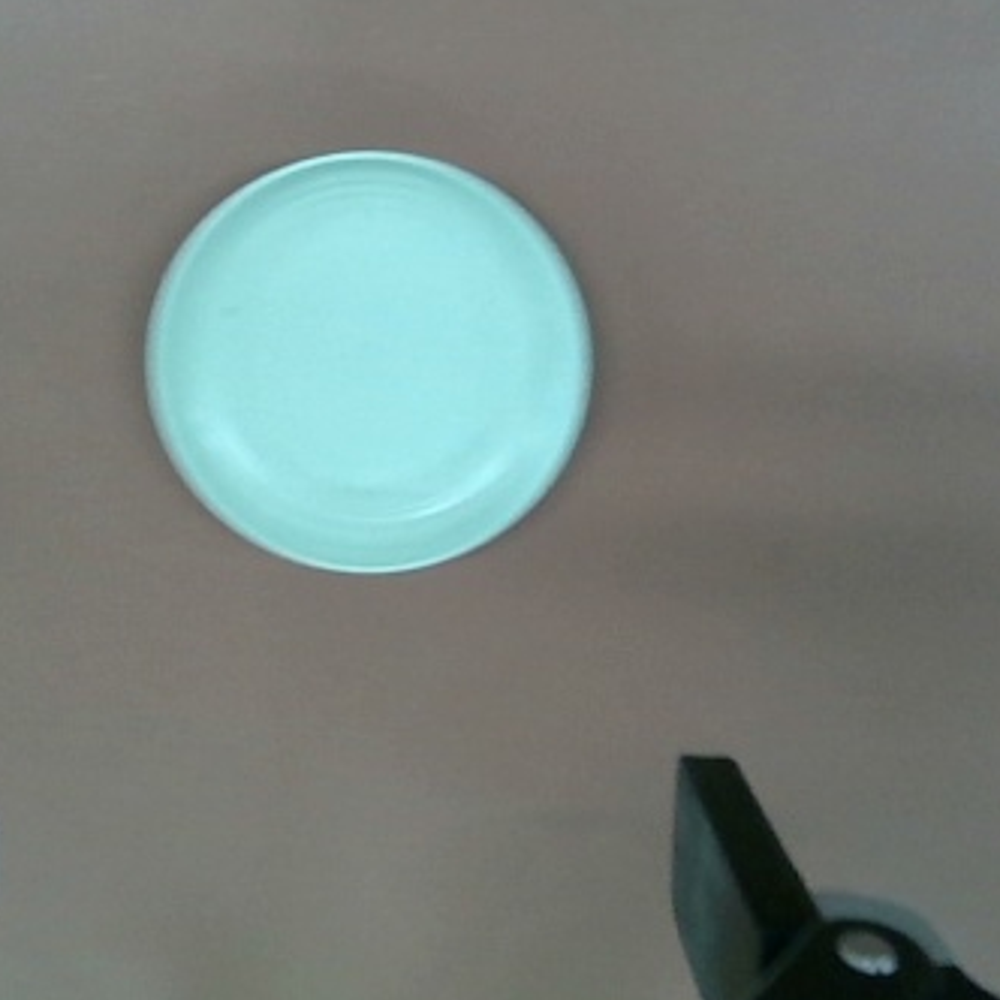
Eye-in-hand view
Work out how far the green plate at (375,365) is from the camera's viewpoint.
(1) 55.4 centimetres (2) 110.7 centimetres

(1)

